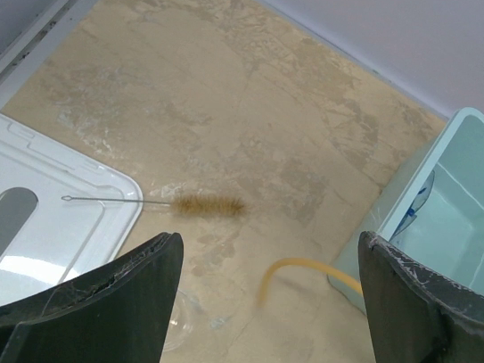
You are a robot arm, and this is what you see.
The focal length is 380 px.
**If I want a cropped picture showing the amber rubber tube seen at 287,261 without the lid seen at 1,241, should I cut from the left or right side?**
left

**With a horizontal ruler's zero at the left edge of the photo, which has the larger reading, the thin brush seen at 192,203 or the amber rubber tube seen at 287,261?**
the amber rubber tube

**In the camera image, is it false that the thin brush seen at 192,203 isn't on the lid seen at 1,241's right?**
yes

